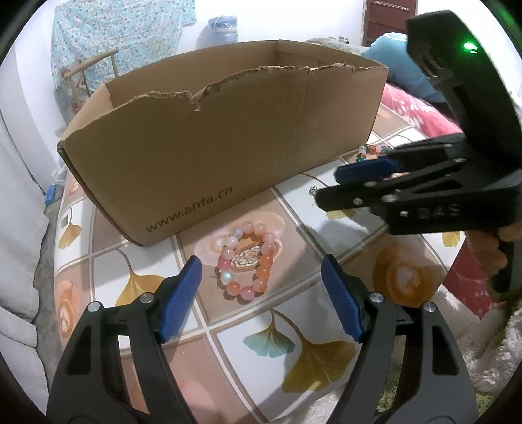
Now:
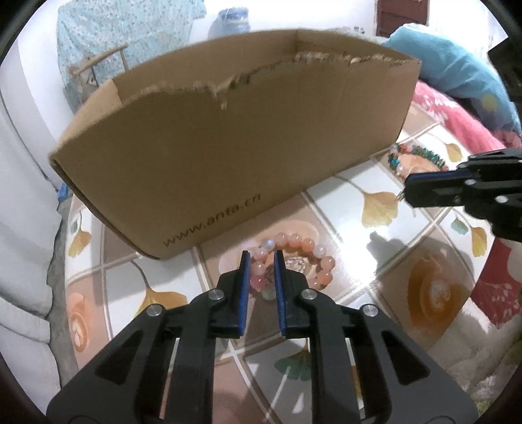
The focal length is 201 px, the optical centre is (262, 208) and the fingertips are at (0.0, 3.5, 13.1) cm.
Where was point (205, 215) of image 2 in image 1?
[183, 205]
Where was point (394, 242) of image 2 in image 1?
[359, 232]
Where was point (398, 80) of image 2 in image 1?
[362, 85]
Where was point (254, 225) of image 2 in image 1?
[227, 215]
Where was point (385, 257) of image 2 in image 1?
[347, 246]
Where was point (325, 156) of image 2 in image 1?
[292, 154]
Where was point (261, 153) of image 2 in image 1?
[231, 149]
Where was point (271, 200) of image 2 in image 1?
[244, 193]
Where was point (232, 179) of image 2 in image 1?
[207, 172]
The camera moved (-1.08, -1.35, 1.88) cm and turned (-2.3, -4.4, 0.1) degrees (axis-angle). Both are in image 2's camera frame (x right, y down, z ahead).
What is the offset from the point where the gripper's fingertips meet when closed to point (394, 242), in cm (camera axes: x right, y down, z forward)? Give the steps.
In image 1: (359, 232)
Lens distortion: too large to triangulate
Depth ≈ 13.5 cm
Right of the camera ≈ 10.7 cm
Down from the camera ≈ 2.8 cm
Offset = (right, down, depth) − fingertips = (10.7, 2.8, 13.5) − (0.0, 3.5, 13.1) = (10.7, -0.7, 0.4) cm
If I closed now, would that point be between the fingertips? no
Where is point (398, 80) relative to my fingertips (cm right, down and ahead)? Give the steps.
In image 1: (362, 85)
Lens distortion: too large to triangulate
Depth ≈ 11.9 cm
Right of the camera ≈ 12.0 cm
Down from the camera ≈ -11.3 cm
Offset = (right, down, depth) − fingertips = (12.0, -11.3, 11.9) − (0.0, 3.5, 13.1) = (12.0, -14.8, -1.2) cm
If I closed now, would that point be between the fingertips? no
